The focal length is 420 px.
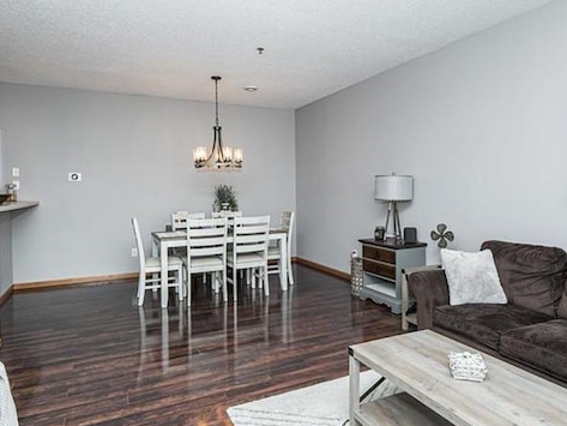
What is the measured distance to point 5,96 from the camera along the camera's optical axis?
5.83 m

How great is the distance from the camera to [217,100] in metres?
6.75

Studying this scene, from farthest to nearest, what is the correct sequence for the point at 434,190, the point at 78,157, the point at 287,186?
the point at 287,186 → the point at 78,157 → the point at 434,190

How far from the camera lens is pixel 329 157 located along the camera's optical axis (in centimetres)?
644

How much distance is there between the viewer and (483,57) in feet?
12.0

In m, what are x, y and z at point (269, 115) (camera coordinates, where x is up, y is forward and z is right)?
(1.70, 7.37, -0.24)

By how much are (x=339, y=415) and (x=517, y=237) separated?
7.07ft

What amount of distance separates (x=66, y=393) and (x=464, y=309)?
8.98ft

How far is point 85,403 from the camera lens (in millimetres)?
2756

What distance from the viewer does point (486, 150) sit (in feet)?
12.1

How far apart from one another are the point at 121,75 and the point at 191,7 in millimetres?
2399

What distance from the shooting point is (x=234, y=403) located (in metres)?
2.67

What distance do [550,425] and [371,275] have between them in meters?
3.35

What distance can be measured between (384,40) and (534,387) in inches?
128

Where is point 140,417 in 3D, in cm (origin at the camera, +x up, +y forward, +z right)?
(-118, 257, -82)

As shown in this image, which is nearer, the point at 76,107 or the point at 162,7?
the point at 162,7

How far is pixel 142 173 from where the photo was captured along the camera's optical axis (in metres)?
6.57

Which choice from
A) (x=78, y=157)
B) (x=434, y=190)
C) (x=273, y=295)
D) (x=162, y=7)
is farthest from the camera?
(x=78, y=157)

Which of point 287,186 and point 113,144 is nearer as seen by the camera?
point 113,144

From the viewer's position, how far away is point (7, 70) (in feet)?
17.1

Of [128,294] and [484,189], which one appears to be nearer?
[484,189]

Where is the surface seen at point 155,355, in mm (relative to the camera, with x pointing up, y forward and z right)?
(-1124, 3475, -1002)

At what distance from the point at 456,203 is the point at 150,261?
3.52m
